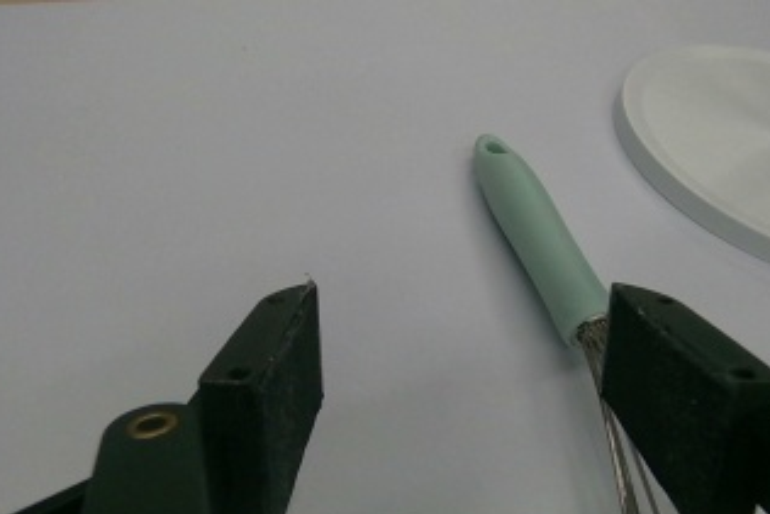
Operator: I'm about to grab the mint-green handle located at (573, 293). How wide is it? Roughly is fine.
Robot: Approximately 0.02 meters.
